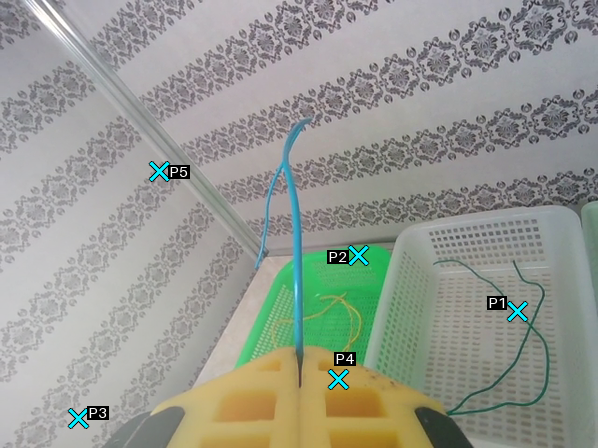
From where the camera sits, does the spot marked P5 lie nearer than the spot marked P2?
No
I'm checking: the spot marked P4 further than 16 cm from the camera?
No
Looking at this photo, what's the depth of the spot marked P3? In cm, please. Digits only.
70.4
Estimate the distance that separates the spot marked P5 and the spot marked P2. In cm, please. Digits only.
51.9
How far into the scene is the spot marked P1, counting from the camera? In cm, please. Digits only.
54.3
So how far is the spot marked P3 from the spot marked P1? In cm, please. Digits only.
80.7
